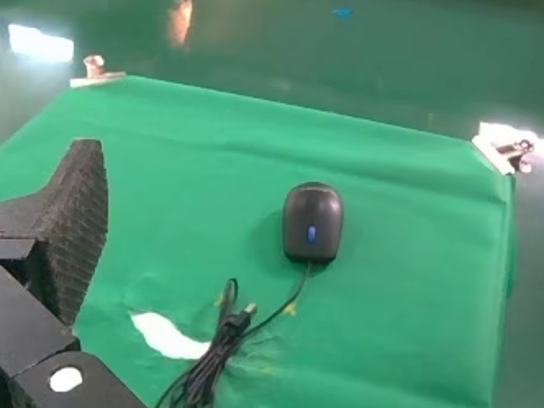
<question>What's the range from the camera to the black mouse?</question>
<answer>69.0 cm</answer>
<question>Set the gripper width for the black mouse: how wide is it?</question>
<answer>5.9 cm</answer>
